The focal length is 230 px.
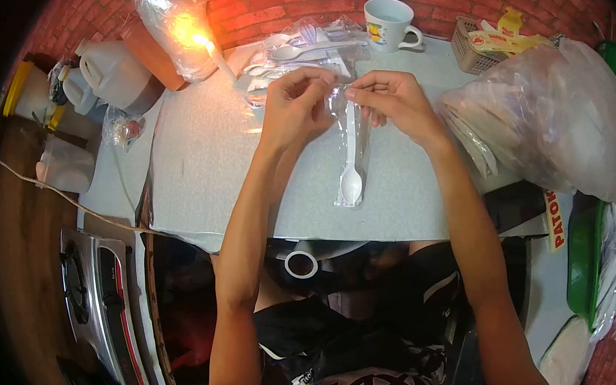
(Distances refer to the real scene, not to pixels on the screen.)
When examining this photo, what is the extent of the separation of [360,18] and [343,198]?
1.249 feet

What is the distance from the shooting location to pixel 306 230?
34.6cm

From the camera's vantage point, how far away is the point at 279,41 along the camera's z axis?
14.17 inches

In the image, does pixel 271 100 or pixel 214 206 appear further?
pixel 214 206

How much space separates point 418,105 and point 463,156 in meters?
0.148

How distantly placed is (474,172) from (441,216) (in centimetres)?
10.0

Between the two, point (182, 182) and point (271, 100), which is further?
point (182, 182)

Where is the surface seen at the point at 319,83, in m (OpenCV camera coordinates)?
(0.012, -0.140, 0.265)

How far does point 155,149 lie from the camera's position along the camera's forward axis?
1.423ft

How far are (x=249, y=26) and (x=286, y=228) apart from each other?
0.436 metres

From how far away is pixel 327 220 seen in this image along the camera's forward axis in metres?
0.342

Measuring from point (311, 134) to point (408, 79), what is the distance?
0.597 feet

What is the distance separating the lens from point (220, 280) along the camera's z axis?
31.0cm

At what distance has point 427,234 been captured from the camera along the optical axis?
309mm

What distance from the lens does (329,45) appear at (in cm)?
33.9

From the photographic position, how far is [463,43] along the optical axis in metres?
0.297

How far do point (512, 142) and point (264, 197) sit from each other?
0.369 m

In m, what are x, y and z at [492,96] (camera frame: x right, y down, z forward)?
(0.258, -0.146, 0.223)

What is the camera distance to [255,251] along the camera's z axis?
0.319 meters

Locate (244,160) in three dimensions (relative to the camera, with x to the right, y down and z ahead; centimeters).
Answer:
(-11.2, -5.6, 38.7)
